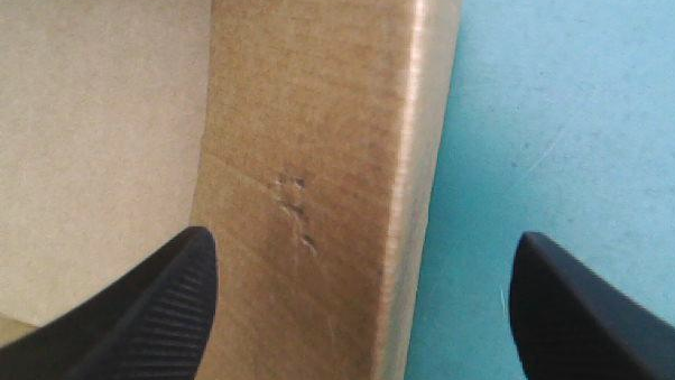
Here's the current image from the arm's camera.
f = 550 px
Measure the sideways offset of the box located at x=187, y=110 from the jaws. Report lengths in centimeters. Reply in plain English.
Answer:
Around 8.0 cm left.
What is the depth value of the box? Report lengths in centimeters. Reply in plain English.
Answer:
It's roughly 25.7 cm from the lens.
